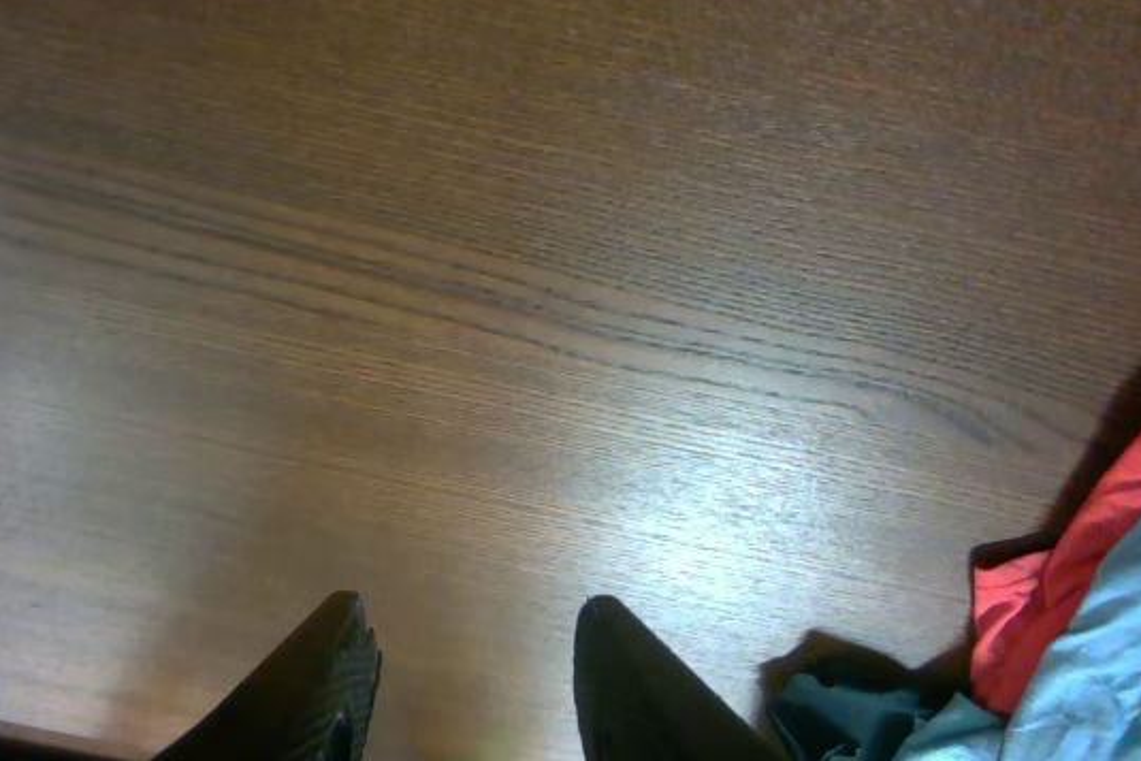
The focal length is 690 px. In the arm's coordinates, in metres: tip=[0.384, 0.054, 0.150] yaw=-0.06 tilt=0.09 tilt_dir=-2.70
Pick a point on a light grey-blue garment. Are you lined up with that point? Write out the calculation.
Light grey-blue garment: at (1084, 717)
Where the gripper would land: (507, 268)
Offset right in the image ≈ 0.227 m
Offset up in the image ≈ -0.162 m
Image right, in the arm's axes = (cos(yaw), sin(yaw)) = (cos(-0.06), sin(-0.06)) = (0.998, -0.060)
Image up, in the arm's axes = (-sin(yaw), cos(yaw)) = (0.060, 0.998)
Move = offset right × image right + offset up × image up = 0.227 × (0.998, -0.060) + (-0.162) × (0.060, 0.998) = (0.217, -0.175) m
Target = tip + move = (0.384, 0.054) + (0.217, -0.175) = (0.601, -0.121) m
Length of the move = √(0.217² + (-0.175)²) = 0.279 m
Lined up (within 0.02 m)? 0.279 ≥ 0.02, so no
